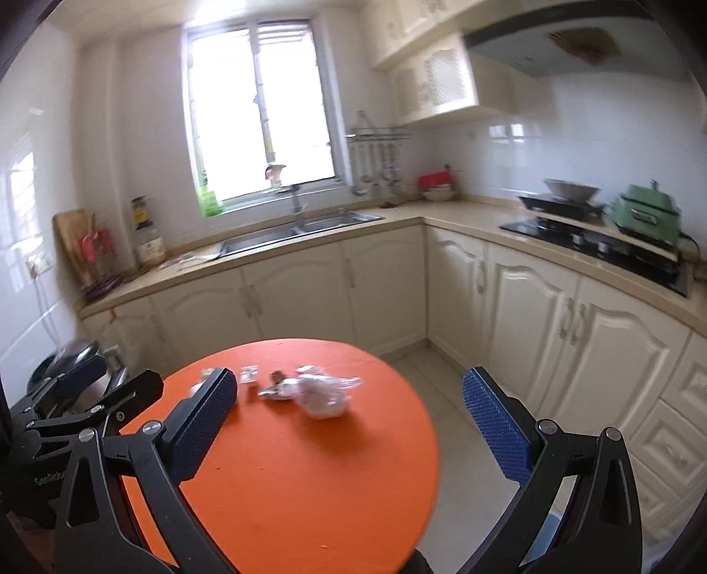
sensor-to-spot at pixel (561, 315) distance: 2.1 feet.
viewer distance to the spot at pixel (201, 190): 4.3 feet.
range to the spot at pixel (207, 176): 4.5 feet.
